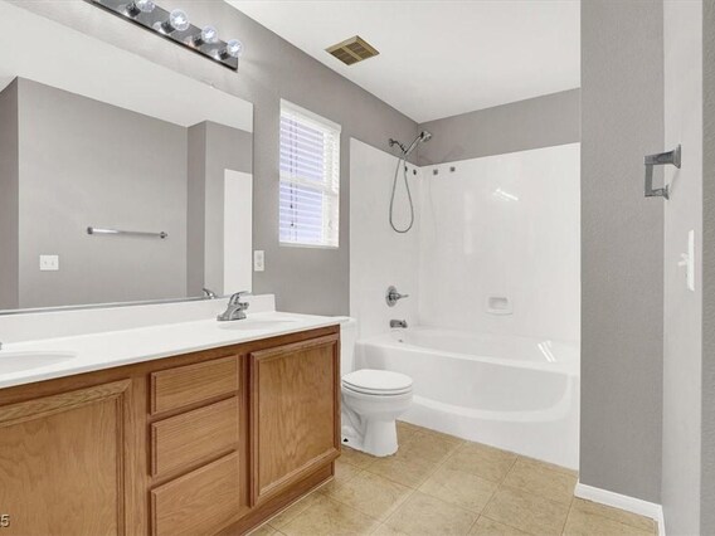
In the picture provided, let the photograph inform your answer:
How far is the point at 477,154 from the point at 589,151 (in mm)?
1789

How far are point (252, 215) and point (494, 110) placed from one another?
246cm

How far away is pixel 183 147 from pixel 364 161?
1.55 metres

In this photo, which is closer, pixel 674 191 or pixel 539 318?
pixel 674 191

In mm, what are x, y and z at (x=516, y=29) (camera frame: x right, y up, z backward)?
(940, 1412, -2359)

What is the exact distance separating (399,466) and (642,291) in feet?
4.81

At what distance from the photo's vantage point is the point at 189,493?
1.30 meters

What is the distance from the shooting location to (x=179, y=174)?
6.11 ft

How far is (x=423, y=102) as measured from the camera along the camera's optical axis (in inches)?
133

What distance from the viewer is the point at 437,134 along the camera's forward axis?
378 cm

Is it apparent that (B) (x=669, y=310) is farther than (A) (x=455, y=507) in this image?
No

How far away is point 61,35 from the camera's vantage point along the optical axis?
1472 millimetres

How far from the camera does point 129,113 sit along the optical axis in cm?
170

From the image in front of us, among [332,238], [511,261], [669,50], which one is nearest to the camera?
[669,50]

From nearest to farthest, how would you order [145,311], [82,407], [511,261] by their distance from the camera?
[82,407], [145,311], [511,261]

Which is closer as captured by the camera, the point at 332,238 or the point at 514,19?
the point at 514,19

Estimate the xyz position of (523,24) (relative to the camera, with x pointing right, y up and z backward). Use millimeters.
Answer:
(956, 1412, -2311)

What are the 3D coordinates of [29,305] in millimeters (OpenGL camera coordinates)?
(-1206, -137, -1387)

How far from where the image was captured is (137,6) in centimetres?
166

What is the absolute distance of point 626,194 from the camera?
5.78 feet

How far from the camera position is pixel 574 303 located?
312 cm

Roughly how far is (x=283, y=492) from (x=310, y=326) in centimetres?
76

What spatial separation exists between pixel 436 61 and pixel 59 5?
2.13 metres
